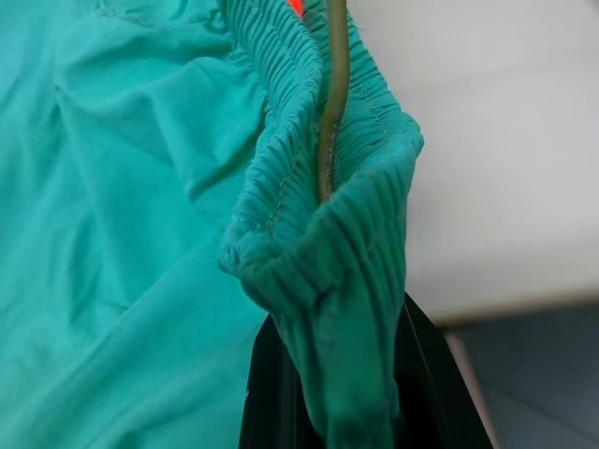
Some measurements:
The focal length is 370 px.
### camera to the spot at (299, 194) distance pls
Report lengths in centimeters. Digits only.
7.6

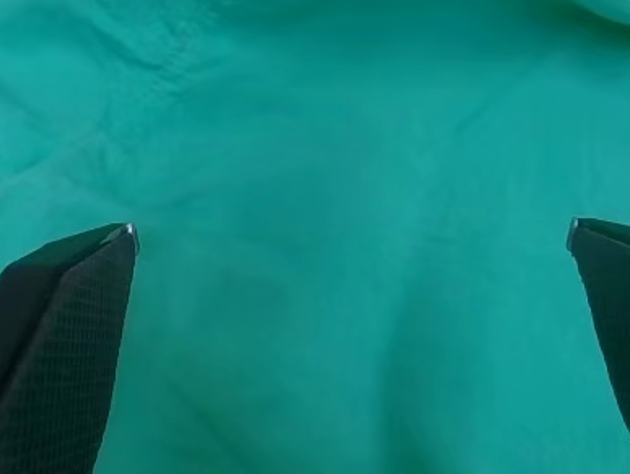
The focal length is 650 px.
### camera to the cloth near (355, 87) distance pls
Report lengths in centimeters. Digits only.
18.5

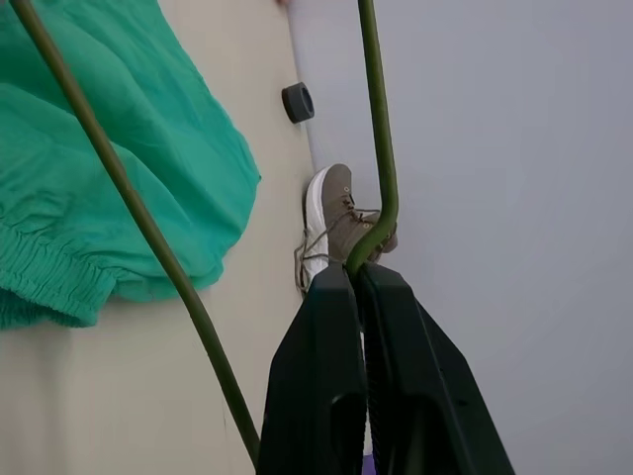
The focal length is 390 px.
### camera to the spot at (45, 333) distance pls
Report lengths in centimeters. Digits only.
19.5

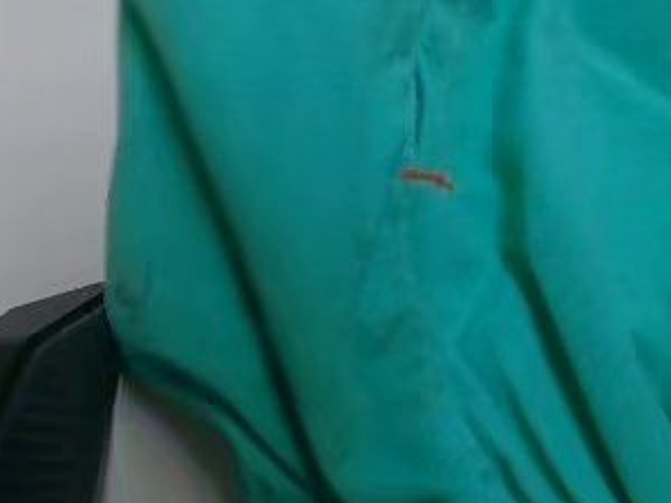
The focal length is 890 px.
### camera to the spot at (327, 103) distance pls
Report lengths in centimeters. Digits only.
8.4

